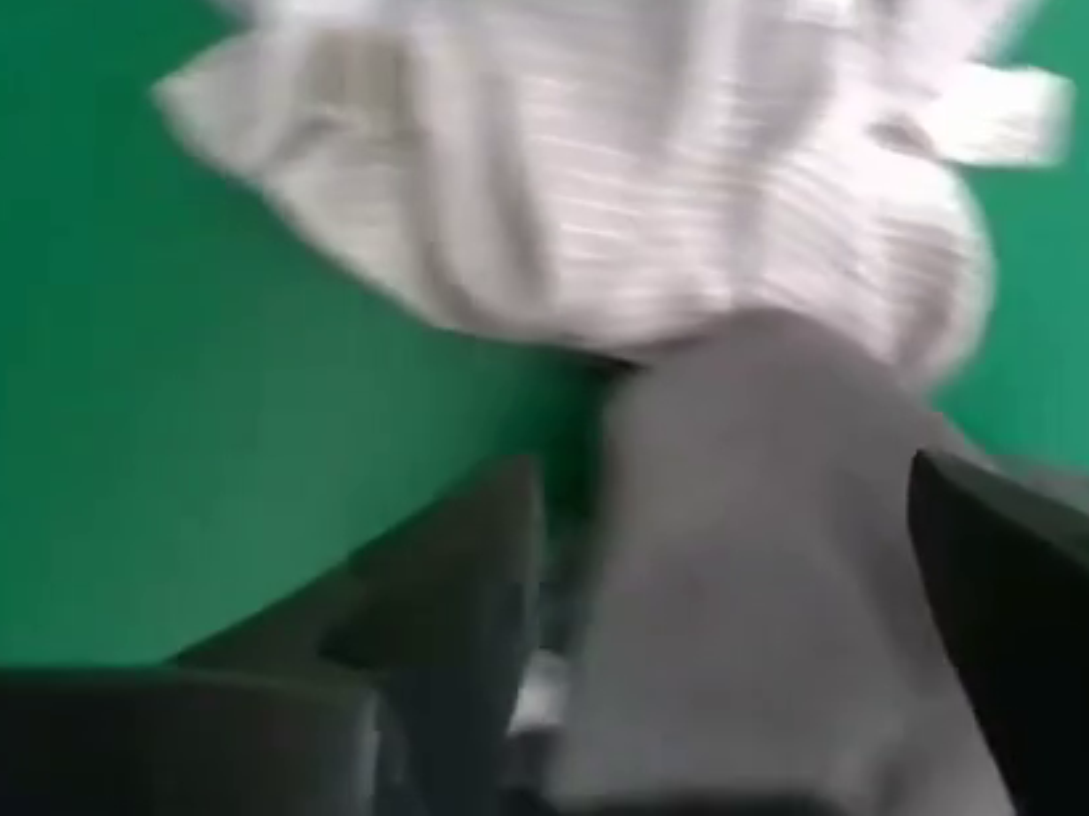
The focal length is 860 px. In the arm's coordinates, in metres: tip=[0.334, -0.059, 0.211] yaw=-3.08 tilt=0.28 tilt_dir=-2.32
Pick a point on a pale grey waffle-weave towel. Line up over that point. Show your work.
Pale grey waffle-weave towel: at (572, 83)
Where the gripper would land: (579, 312)
Offset right in the image ≈ -0.004 m
Offset up in the image ≈ 0.068 m
Image right, in the arm's axes = (cos(yaw), sin(yaw)) = (cos(-3.08), sin(-3.08)) = (-0.998, -0.062)
Image up, in the arm's axes = (-sin(yaw), cos(yaw)) = (0.062, -0.998)
Move = offset right × image right + offset up × image up = -0.004 × (-0.998, -0.062) + 0.068 × (0.062, -0.998) = (0.008, -0.068) m
New position = tip + move = (0.334, -0.059) + (0.008, -0.068) = (0.342, -0.127) m
Length of the move = √(0.008² + (-0.068)²) = 0.068 m
Lined up before the move (within 0.02 m)? 0.068 ≥ 0.02, so no
